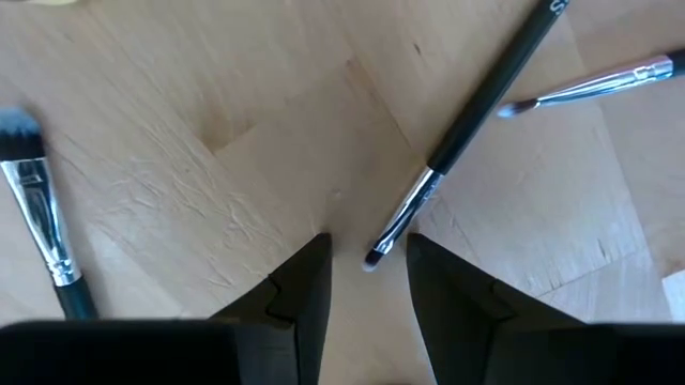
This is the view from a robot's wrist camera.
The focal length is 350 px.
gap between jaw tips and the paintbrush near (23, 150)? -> 10 cm
